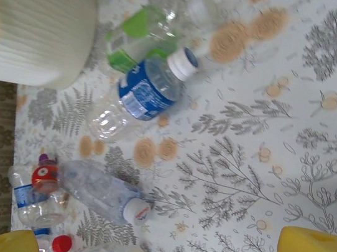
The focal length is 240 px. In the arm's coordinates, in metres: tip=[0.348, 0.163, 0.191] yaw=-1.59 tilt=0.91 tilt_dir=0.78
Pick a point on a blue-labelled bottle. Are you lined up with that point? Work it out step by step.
Blue-labelled bottle: pixel (147, 89)
Where the gripper would land if lowered straight down: (284, 205)
Error right in the image: about -0.108 m
Error up in the image: about 0.122 m
Image right, in the arm's axes = (cos(yaw), sin(yaw)) = (cos(-1.59), sin(-1.59)) = (-0.019, -1.000)
Image up, in the arm's axes = (-sin(yaw), cos(yaw)) = (1.000, -0.019)
Move = error right * image right + error up * image up = -0.108 * (-0.019, -1.000) + 0.122 * (1.000, -0.019) = (0.124, 0.106) m
Target = tip + move = (0.348, 0.163) + (0.124, 0.106) = (0.472, 0.269) m
Length of the move = sqrt(0.124^2 + 0.106^2) = 0.163 m
Lined up (within 0.02 m)? 0.163 >= 0.02, so no
